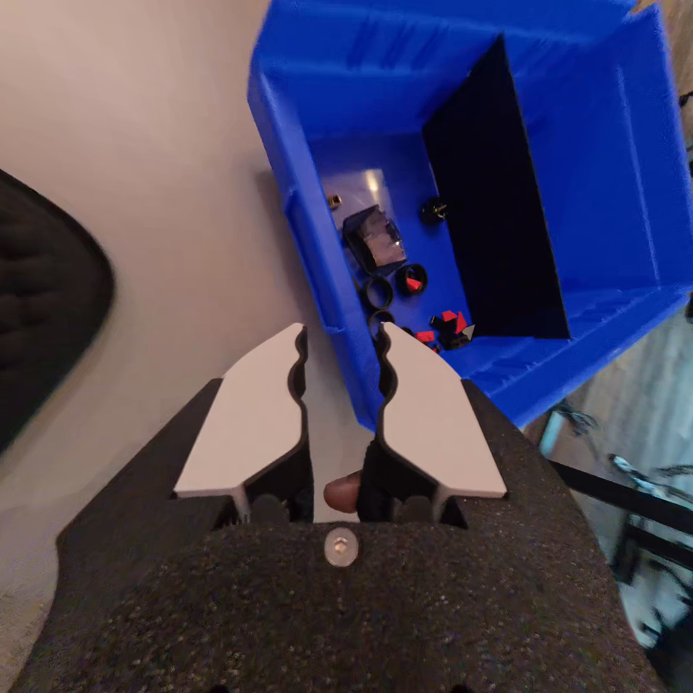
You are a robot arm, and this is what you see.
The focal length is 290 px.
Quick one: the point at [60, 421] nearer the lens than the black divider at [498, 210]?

yes

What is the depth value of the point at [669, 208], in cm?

around 23.1 centimeters

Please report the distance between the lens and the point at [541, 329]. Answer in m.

around 0.214 meters

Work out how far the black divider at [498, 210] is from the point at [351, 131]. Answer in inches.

around 4.8 inches

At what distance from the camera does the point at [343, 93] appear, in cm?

around 17.3 centimeters

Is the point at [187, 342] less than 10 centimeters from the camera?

no

